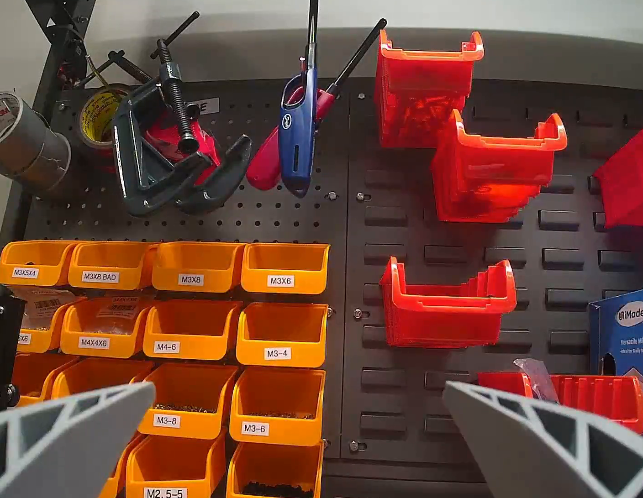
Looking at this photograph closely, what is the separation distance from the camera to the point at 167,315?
0.48m

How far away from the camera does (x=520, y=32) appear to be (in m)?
0.78

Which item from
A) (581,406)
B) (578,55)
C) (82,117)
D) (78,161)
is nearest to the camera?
(581,406)

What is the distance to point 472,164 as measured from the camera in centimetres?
42.4

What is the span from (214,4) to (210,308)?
2.134 ft

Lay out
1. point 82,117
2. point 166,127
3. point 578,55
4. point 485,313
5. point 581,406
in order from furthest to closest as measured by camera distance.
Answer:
point 578,55 > point 82,117 > point 166,127 > point 581,406 > point 485,313

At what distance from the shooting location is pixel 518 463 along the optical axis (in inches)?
3.26

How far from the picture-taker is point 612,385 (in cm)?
37.5

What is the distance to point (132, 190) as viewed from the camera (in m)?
0.44

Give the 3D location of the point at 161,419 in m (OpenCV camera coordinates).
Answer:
(-0.161, 0.174, 0.430)

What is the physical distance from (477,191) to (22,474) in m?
0.46

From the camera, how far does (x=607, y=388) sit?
0.38m

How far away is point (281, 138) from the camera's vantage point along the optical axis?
46.2 centimetres

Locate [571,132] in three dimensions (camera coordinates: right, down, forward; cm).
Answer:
(34.0, -16.0, 59.0)

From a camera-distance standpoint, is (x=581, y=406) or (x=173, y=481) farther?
(x=173, y=481)

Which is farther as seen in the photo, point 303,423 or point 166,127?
point 166,127

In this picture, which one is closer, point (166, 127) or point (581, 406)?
point (581, 406)

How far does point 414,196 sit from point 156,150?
12.47 inches

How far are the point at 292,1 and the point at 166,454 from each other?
2.599ft

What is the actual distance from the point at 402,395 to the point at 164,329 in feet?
0.92

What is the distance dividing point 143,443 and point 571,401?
44.5cm

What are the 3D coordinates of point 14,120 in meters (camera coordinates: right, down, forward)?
(-0.361, -0.155, 0.479)

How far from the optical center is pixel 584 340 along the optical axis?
51.1 centimetres
